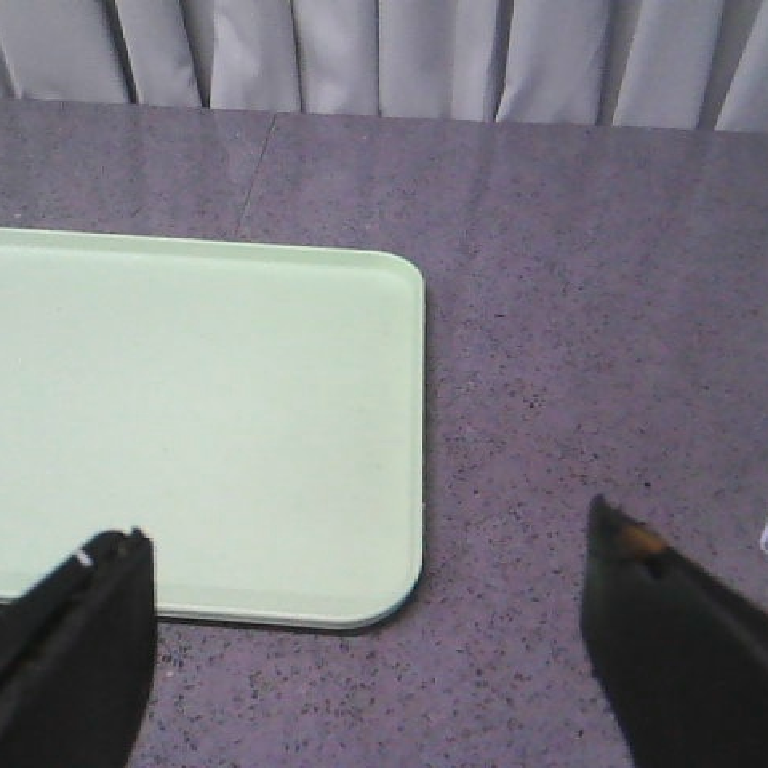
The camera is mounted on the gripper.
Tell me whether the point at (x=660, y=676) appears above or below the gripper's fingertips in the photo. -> Below.
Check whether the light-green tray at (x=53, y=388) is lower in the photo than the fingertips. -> No.
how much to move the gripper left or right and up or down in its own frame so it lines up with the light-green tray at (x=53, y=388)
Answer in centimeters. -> Left 16.0 cm, down 8.6 cm.
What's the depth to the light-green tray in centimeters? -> Around 41.6 cm.
